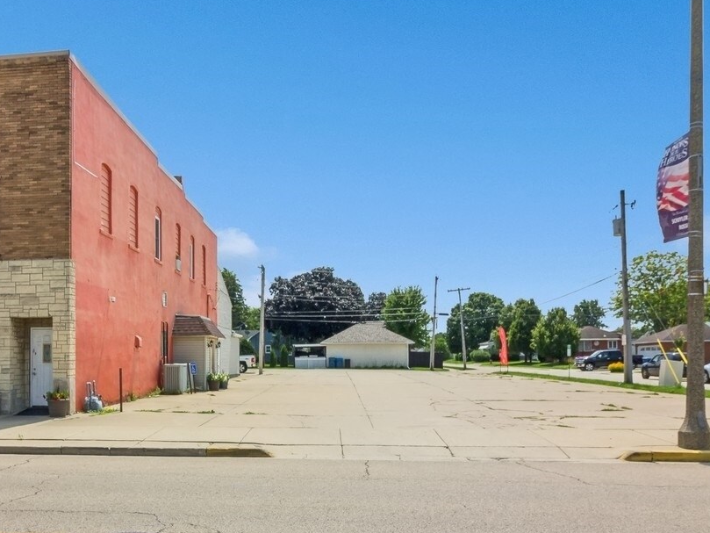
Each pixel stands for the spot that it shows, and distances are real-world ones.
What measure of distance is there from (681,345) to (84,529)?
56.1 m

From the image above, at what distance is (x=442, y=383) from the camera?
38063mm

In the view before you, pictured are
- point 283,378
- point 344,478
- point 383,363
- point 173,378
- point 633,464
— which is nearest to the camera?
point 344,478

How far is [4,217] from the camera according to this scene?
16.9 metres

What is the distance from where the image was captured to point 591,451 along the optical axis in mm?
12497

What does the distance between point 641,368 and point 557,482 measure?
4105cm

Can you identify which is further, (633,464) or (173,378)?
(173,378)

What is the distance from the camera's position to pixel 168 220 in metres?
28.6

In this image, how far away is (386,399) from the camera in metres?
24.6

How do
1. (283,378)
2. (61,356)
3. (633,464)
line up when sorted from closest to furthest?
1. (633,464)
2. (61,356)
3. (283,378)

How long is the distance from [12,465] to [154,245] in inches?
654

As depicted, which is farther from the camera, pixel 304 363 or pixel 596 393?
pixel 304 363

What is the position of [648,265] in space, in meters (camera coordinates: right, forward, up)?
(18.58, 48.92, -0.20)

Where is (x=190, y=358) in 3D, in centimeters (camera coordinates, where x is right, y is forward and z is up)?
(-694, 2885, -388)

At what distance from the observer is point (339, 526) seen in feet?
22.1

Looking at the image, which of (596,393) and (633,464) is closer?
(633,464)

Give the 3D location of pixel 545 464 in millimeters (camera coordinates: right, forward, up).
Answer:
(2908, 11200, -3096)

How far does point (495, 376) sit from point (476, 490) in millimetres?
40777

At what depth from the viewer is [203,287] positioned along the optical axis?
36765 millimetres

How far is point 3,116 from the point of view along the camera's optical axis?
17206 millimetres

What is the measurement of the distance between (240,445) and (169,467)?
214 cm

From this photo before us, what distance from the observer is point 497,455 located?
12.0m

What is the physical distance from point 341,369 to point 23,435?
188ft
